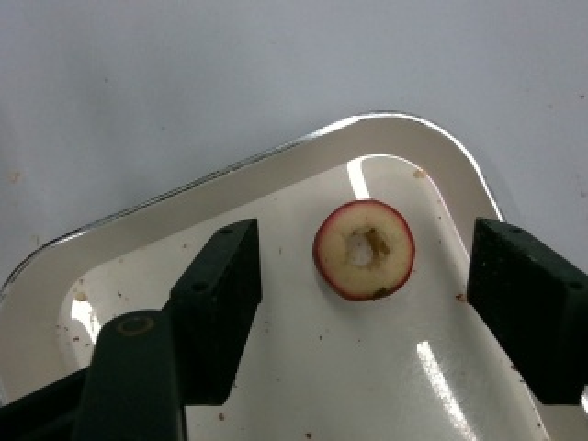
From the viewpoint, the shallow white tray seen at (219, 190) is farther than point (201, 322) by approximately 5.6 cm.
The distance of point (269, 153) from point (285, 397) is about 7.6 cm.
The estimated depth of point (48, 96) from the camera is 14.6 cm.
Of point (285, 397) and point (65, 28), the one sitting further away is point (65, 28).
